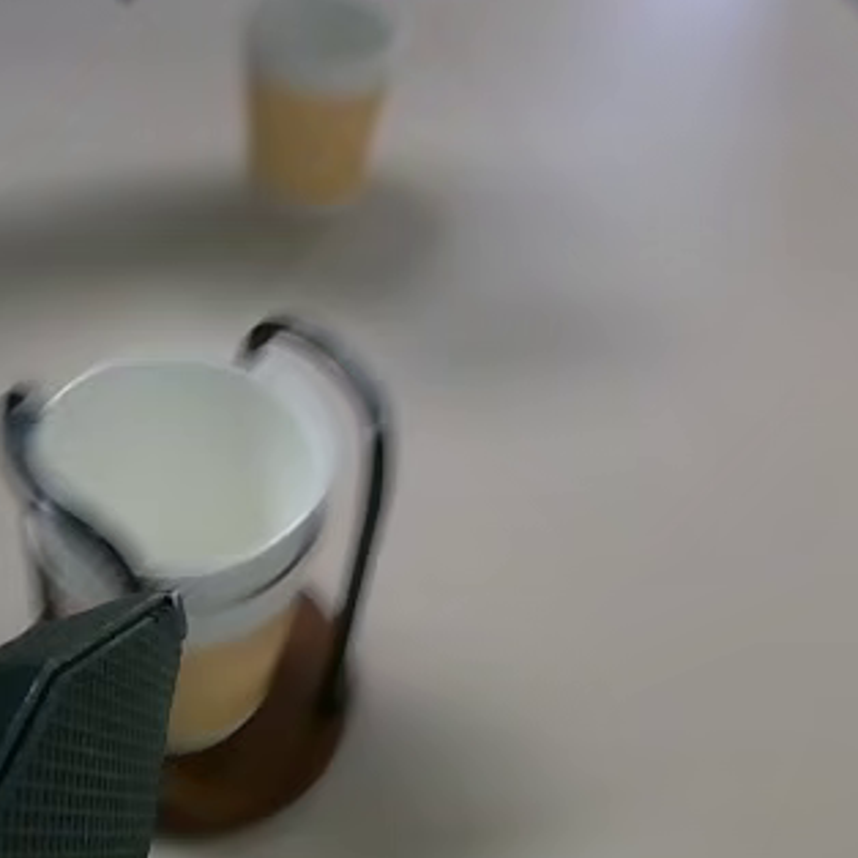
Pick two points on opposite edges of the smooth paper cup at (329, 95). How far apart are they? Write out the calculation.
True size ≈ 5.8 cm
Edge pixels: (250, 95), (383, 95)
Apparent size = 383 - 250 = 133 px
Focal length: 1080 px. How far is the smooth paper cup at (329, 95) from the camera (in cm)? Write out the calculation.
Distance from the camera = focal length × true size / apparent size = 1080 × 5.8 / 133 = 47.1 cm
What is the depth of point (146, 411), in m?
0.27
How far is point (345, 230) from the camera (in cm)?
50.0
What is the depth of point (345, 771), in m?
0.33
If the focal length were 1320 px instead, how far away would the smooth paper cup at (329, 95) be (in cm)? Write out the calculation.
Distance from the camera = focal length × true size / apparent size = 1320 × 5.8 / 133 = 57.6 cm
